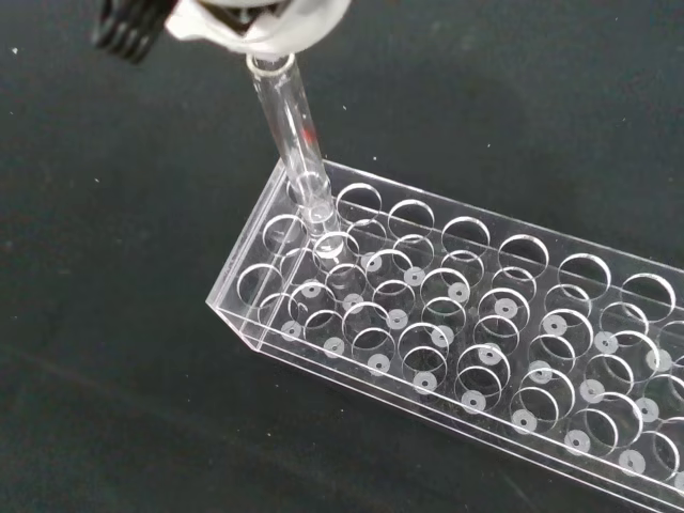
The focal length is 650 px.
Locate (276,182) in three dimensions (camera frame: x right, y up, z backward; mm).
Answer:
(-30, 33, -287)

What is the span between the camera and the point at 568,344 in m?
0.312

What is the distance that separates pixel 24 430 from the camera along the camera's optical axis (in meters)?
0.329

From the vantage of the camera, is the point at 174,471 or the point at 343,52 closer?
the point at 174,471

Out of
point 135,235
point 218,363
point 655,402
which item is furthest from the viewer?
point 135,235

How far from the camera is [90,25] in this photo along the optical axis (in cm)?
43.2

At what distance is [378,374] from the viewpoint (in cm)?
31.8

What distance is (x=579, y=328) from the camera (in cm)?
31.4

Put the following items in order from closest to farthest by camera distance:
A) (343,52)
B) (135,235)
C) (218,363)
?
(218,363), (135,235), (343,52)

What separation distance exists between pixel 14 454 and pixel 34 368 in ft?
0.143

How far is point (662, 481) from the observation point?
0.938ft

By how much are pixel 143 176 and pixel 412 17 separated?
189 millimetres

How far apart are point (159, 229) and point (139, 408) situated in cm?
9.9

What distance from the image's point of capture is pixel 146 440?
1.050ft

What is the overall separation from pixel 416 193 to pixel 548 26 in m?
0.183

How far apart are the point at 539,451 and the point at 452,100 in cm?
19.8

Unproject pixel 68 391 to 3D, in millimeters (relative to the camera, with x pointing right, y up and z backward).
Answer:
(-140, -68, -334)

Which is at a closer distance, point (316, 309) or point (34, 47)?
point (316, 309)

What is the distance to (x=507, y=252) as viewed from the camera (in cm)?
29.8

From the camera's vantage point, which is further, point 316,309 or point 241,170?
point 241,170

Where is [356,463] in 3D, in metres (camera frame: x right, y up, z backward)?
(0.005, -0.096, -0.305)

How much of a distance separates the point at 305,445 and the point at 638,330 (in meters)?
0.166

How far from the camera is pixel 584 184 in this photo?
0.348m
